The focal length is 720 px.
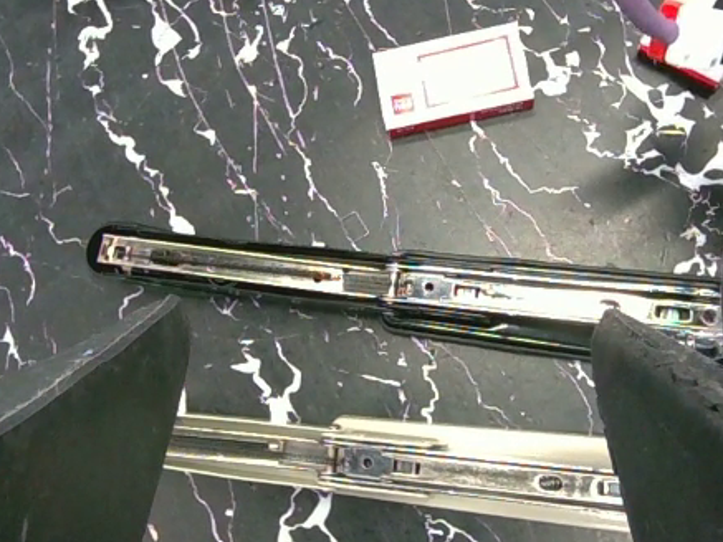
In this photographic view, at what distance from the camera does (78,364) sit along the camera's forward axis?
109 mm

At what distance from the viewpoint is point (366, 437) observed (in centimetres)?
29.2

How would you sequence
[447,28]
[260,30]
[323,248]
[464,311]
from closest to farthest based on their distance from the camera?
[464,311] < [323,248] < [447,28] < [260,30]

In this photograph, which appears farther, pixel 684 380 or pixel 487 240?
pixel 487 240

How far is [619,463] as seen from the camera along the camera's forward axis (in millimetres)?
129

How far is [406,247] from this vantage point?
325 millimetres

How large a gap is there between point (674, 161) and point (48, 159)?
30.6 cm

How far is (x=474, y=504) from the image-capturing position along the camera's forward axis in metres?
0.293

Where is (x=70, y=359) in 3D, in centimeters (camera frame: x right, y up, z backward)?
(-4.5, -1.3, -11.3)

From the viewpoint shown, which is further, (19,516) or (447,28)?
(447,28)

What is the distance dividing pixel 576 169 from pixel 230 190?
163mm

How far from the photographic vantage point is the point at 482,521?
0.300 metres

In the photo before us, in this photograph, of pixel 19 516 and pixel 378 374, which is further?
pixel 378 374

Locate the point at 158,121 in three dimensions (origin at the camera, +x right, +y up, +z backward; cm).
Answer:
(-10.2, 7.6, -36.3)

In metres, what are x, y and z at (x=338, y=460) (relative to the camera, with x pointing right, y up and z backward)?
(-0.009, -0.075, -0.291)

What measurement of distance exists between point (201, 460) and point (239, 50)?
19.8 cm

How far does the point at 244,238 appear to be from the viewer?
343 millimetres

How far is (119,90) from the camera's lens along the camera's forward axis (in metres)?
0.371

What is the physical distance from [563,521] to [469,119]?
0.177 meters

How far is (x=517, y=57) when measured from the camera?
315 mm

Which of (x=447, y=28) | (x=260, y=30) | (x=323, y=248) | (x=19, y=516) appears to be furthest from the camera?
(x=260, y=30)

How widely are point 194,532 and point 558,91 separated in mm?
257
